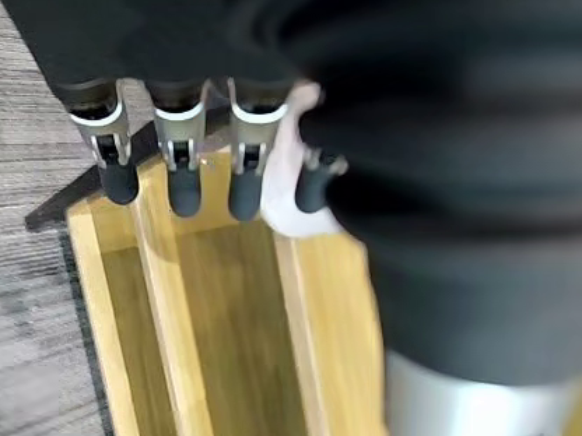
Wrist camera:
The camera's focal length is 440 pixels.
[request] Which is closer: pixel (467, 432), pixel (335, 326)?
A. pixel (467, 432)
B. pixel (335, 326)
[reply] A. pixel (467, 432)
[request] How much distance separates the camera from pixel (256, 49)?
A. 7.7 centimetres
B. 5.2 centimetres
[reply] A. 7.7 centimetres
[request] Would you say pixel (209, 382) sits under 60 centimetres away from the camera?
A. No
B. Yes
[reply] B. Yes
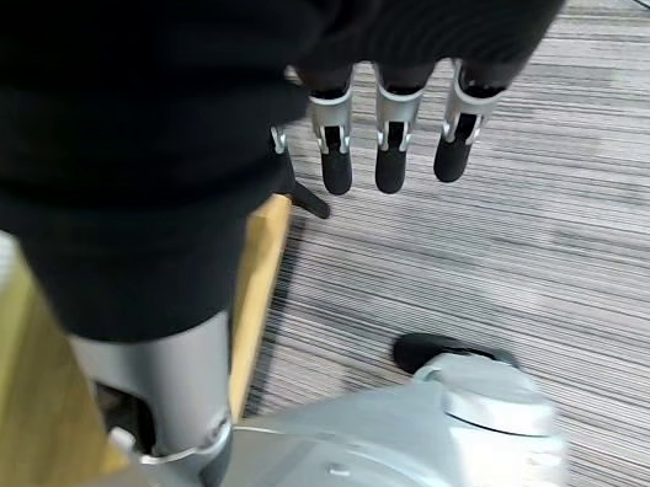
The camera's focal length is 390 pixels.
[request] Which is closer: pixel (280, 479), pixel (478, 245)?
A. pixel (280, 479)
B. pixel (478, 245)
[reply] A. pixel (280, 479)
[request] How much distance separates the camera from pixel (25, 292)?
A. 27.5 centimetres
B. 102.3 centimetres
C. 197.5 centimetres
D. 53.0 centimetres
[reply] A. 27.5 centimetres
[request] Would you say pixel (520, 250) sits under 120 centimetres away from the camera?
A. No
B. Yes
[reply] B. Yes
